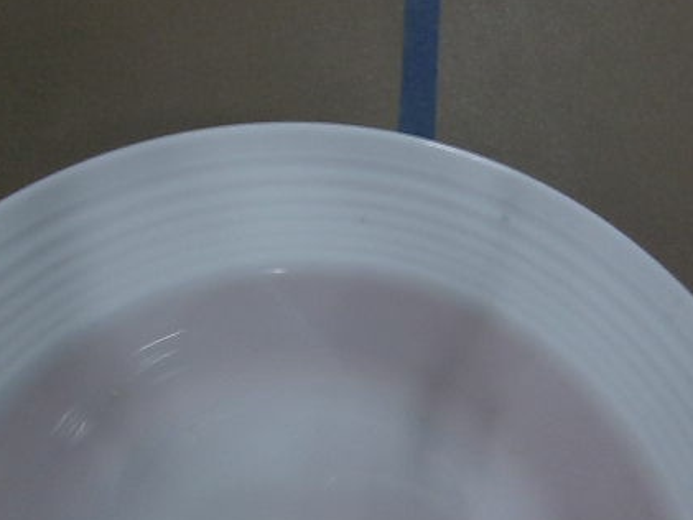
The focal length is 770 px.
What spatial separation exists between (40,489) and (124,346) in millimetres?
33

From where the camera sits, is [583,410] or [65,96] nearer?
[583,410]

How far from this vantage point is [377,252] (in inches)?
6.27

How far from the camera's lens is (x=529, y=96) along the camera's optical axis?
0.694ft

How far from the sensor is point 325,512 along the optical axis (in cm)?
16.4

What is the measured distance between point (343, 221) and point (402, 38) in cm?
7.5

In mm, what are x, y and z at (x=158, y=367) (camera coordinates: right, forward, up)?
(-38, 153, -22)

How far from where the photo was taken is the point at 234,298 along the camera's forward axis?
155 millimetres

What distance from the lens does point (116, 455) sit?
155 millimetres

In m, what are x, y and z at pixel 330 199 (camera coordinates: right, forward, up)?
(-0.003, 0.158, 0.012)

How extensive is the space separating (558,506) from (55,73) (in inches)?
6.23

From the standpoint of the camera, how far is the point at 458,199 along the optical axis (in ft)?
0.530

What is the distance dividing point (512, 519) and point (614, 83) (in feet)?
0.402

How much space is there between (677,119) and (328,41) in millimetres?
98

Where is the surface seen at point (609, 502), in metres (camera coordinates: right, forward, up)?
(0.056, 0.162, -0.052)

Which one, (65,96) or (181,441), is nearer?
(181,441)

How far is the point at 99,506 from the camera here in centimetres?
15.4

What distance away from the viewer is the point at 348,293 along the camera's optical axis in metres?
0.160

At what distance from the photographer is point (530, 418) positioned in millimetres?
166

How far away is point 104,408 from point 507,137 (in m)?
0.124
